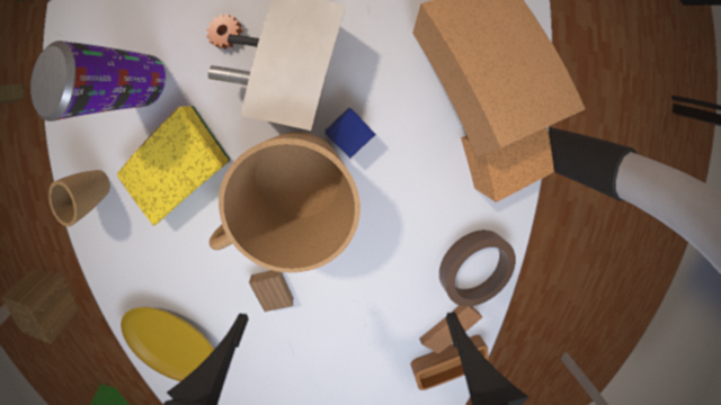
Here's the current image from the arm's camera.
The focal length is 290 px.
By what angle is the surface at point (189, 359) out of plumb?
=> Approximately 90°.
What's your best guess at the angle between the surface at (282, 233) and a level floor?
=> Approximately 87°.
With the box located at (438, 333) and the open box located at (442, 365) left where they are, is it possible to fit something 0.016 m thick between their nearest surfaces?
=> Nope.
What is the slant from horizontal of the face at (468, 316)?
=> Approximately 1°.
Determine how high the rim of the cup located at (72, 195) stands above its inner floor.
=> Approximately 0.064 m.
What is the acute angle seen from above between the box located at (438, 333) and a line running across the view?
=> Approximately 46°.
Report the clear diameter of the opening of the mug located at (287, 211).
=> Approximately 0.091 m.
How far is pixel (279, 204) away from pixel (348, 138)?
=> Approximately 0.095 m.
